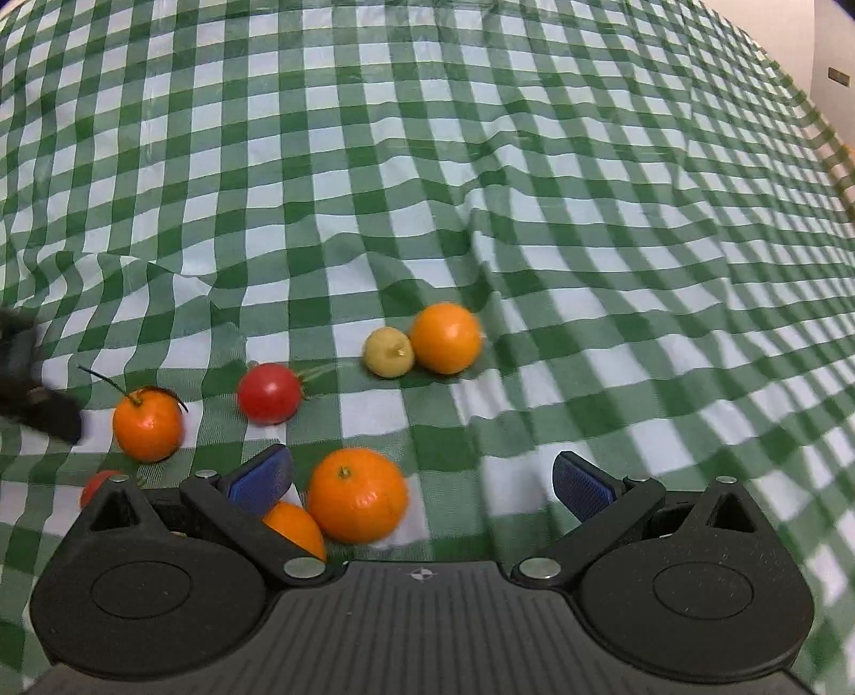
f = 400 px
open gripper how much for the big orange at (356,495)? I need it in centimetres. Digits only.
3.8

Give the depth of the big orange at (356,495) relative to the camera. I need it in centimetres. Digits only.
13.2

